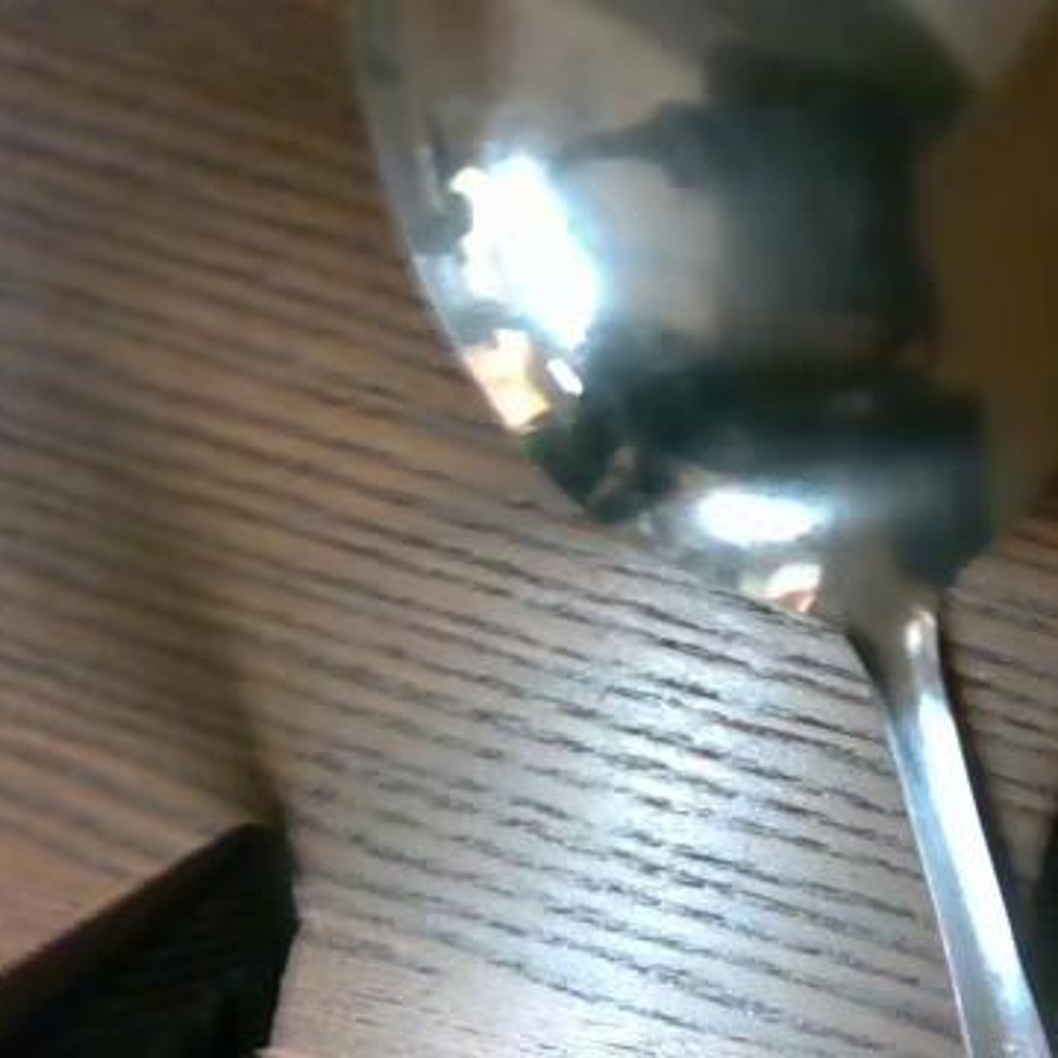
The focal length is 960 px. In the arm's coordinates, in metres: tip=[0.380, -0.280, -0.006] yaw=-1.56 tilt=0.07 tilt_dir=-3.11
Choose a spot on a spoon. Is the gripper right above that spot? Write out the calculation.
Spoon: at (762, 207)
Where the gripper would land: (650, 859)
Gap right in the image ≈ 0.008 m
Gap up in the image ≈ 0.065 m
Image right, in the arm's axes = (cos(yaw), sin(yaw)) = (cos(-1.56), sin(-1.56)) = (0.011, -1.000)
Image up, in the arm's axes = (-sin(yaw), cos(yaw)) = (1.000, 0.011)
Move = gap right × image right + gap up × image up = 0.008 × (0.011, -1.000) + 0.065 × (1.000, 0.011) = (0.065, -0.007) m
Target = tip + move = (0.380, -0.280) + (0.065, -0.007) = (0.445, -0.287) m
Distance to move = √(0.065² + (-0.007)²) = 0.065 m
Lined up (within 0.02 m)? 0.065 ≥ 0.02, so no
